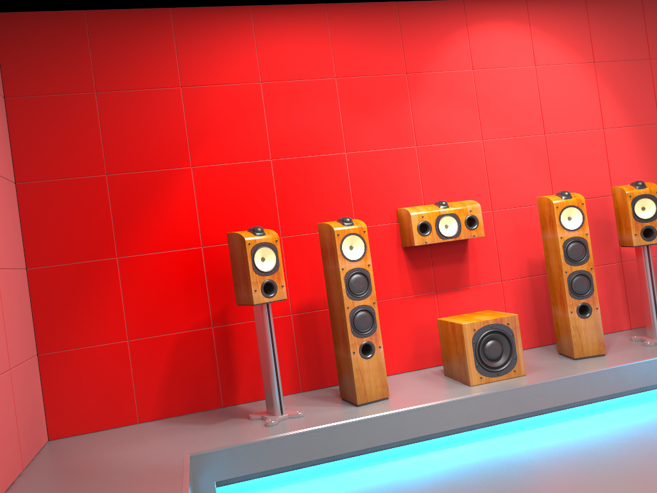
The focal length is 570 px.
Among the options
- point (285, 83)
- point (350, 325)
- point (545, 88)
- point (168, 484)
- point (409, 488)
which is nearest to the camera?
point (168, 484)

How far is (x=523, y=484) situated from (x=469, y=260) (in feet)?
5.69

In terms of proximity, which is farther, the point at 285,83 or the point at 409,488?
the point at 285,83

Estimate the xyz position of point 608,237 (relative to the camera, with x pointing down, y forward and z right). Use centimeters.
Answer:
(-7, 420, 207)

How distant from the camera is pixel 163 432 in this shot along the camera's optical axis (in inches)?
123

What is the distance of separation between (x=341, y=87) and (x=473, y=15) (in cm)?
113

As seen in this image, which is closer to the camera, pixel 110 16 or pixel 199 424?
pixel 199 424

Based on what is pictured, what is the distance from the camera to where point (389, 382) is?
11.8ft

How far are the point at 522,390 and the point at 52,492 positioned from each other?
2365 millimetres

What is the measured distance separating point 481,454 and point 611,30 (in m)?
3.31

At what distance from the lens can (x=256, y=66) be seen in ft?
12.0

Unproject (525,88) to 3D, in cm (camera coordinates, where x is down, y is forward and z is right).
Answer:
(-113, 409, 141)

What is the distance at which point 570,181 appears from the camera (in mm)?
4146

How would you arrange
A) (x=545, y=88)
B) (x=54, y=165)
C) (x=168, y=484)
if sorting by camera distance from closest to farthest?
(x=168, y=484) → (x=54, y=165) → (x=545, y=88)

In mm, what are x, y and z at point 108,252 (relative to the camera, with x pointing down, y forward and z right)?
(36, 3393, -1314)

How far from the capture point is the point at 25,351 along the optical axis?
3071mm

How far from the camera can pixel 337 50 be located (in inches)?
149

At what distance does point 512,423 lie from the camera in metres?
3.27

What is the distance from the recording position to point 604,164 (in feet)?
13.8

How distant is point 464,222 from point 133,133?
2144 mm

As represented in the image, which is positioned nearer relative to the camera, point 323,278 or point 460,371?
point 460,371

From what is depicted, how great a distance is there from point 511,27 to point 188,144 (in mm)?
2440

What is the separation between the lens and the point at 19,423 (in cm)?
283
